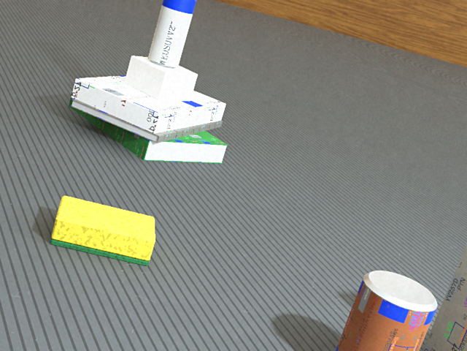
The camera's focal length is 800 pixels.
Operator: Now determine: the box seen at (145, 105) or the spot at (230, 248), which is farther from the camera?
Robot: the box seen at (145, 105)
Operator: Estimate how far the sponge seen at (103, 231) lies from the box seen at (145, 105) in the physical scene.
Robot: 42.0 centimetres
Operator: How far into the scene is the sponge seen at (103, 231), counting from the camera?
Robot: 88.8 centimetres
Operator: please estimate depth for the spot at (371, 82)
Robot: 294.1 centimetres
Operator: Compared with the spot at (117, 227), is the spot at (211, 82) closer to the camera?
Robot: no
